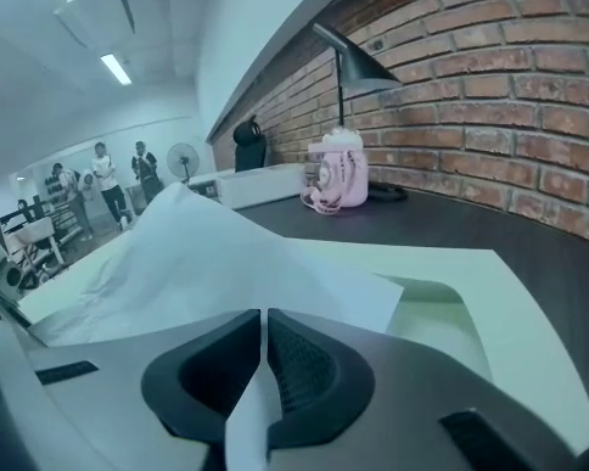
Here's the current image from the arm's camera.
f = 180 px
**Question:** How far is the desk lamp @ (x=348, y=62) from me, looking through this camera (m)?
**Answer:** 0.3

